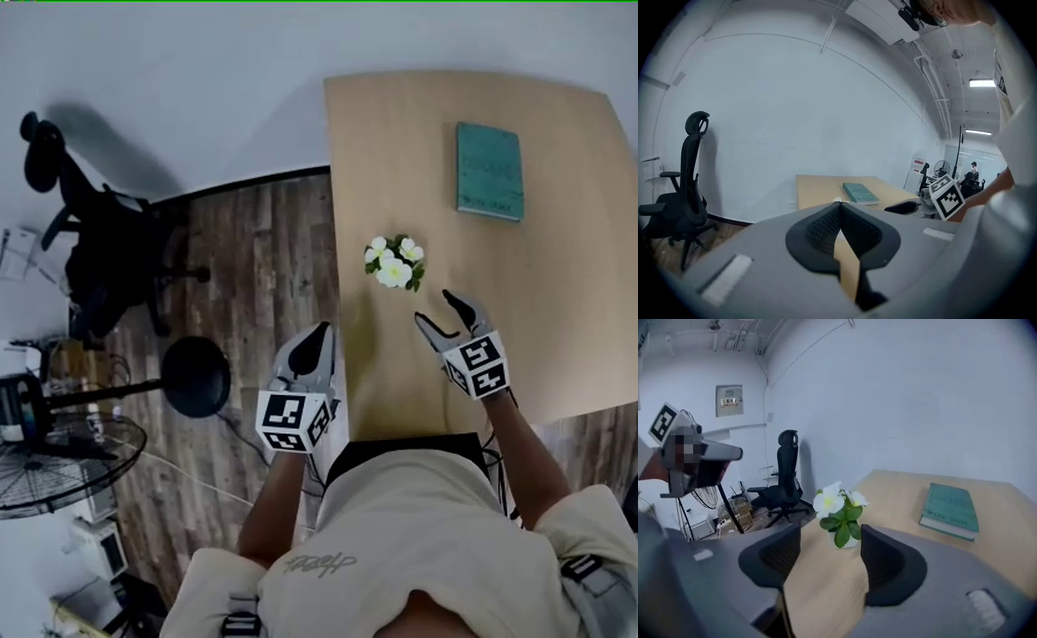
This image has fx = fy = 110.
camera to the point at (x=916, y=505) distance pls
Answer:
Approx. 32.8 cm
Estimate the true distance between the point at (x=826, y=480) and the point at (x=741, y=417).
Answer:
Approx. 172.4 cm
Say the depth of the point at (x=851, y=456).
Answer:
Approx. 91.3 cm
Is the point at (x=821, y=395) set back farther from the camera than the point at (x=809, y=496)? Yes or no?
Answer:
No
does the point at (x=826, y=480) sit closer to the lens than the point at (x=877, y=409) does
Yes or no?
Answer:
No
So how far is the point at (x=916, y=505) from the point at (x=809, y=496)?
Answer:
Approx. 137.3 cm
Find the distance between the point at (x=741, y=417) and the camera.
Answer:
Approx. 121.7 cm
